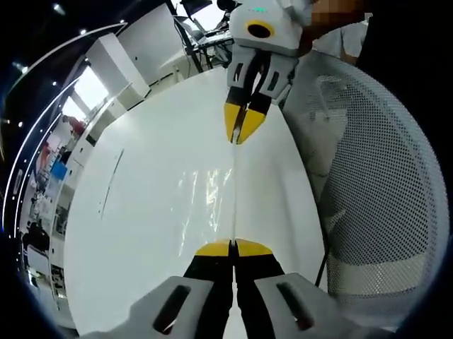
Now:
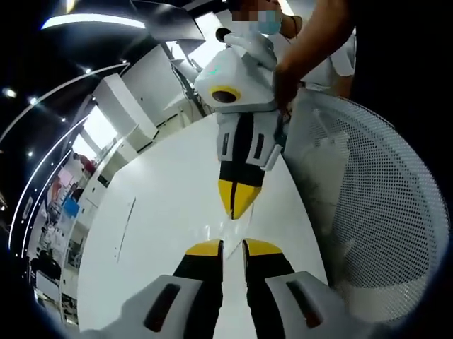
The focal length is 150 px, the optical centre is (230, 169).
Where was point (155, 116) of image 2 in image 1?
[149, 75]
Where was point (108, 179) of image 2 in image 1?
[96, 138]
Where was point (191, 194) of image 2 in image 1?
[182, 142]
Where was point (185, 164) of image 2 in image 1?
[177, 114]
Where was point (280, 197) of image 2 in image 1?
[277, 149]
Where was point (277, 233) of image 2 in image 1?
[271, 184]
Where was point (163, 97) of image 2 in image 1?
[159, 56]
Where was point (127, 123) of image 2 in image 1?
[120, 82]
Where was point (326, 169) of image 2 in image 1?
[327, 127]
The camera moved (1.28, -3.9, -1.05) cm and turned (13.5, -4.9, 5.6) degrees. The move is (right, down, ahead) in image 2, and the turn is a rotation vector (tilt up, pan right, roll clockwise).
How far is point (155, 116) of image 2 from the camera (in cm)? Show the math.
In image 1: (149, 75)
Lens distortion: too large to triangulate
Depth by eye ≈ 426.9 cm
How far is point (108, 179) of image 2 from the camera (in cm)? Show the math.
In image 1: (96, 138)
Lens distortion: too large to triangulate
Depth by eye ≈ 255.4 cm
